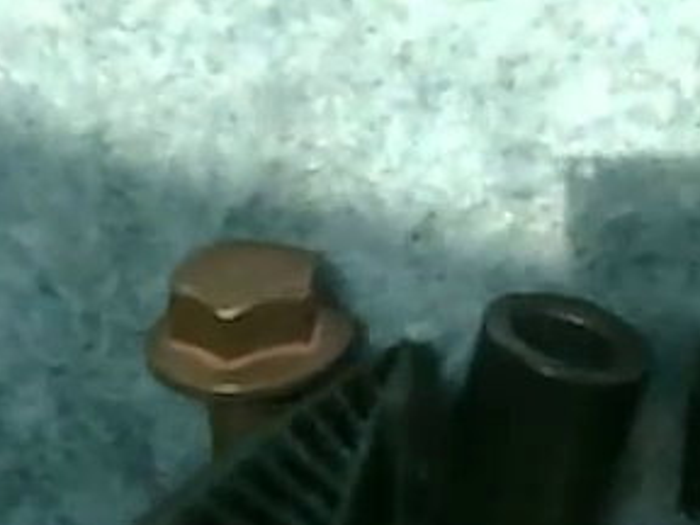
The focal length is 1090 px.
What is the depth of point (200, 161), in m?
0.117
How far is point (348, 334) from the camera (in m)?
0.116
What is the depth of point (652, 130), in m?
0.114
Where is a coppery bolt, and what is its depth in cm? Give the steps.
Pixel: (251, 331)
Endpoints: (166, 382), (317, 272)
Apparent span = √((317 − 166)² + (382 − 272)²) = 187 px
Actual span ≈ 1.8 cm
Depth = focal length × actual span ÷ apparent span = 1090 × 1.8 ÷ 187 = 10.5 cm
